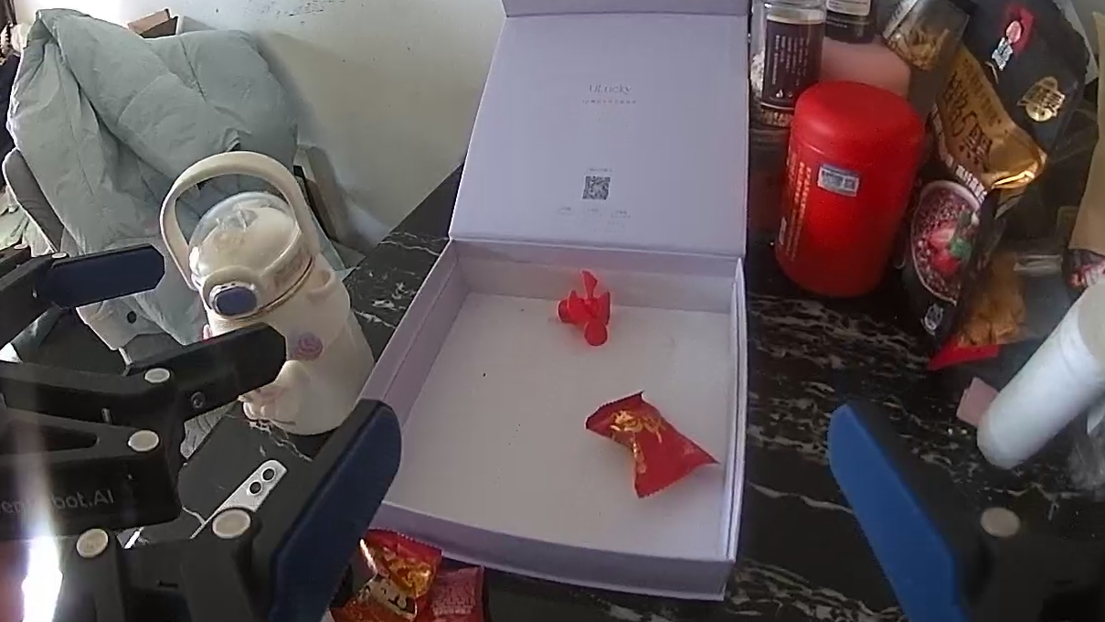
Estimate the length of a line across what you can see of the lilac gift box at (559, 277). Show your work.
Physical size ≈ 23.5 cm
Edge pixels: (429, 275), (742, 280)
Apparent size = √((742 - 429)² + (280 - 275)²) = 313 px
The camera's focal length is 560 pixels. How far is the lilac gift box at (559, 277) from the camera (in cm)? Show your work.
Depth = focal length · physical size / apparent size = 560 · 23.5 / 313 = 42.0 cm
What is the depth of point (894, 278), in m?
0.429
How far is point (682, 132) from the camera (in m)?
0.431
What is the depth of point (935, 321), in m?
0.376
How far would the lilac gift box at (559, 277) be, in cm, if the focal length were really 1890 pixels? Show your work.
Depth = focal length · physical size / apparent size = 1890 · 23.5 / 313 = 141.9 cm
